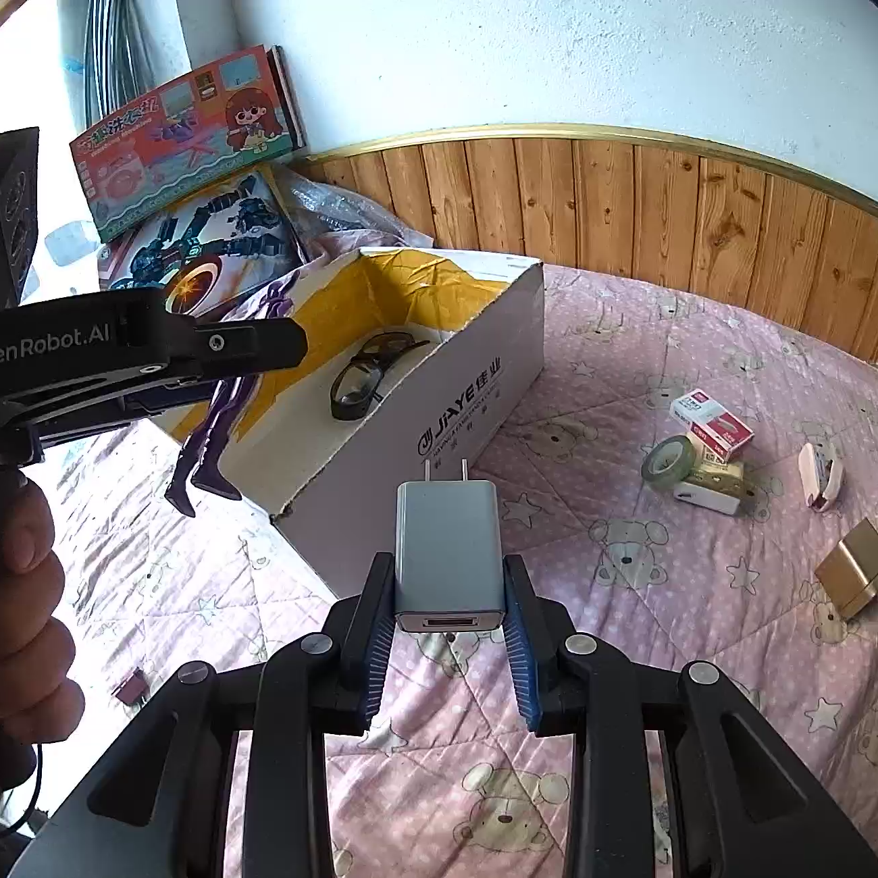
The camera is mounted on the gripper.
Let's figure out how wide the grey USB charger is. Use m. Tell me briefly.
It's about 0.03 m across.
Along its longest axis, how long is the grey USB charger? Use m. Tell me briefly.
Around 0.04 m, longest side.
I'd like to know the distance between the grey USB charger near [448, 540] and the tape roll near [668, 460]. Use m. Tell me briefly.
0.24 m or so.
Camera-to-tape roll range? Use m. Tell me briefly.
Around 0.28 m.
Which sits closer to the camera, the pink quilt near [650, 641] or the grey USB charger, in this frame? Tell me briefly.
Should be the grey USB charger.
